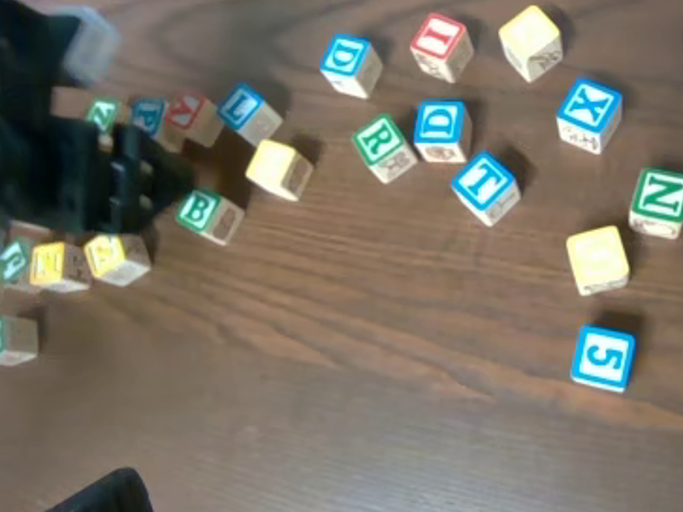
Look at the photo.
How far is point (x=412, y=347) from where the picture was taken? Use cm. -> 39.6
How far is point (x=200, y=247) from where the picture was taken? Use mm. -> 487
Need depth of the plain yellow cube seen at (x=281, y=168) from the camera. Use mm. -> 439
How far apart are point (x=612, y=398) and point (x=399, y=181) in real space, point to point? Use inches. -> 8.0
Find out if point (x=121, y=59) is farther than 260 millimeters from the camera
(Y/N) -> Y
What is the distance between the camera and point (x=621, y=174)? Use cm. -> 37.1
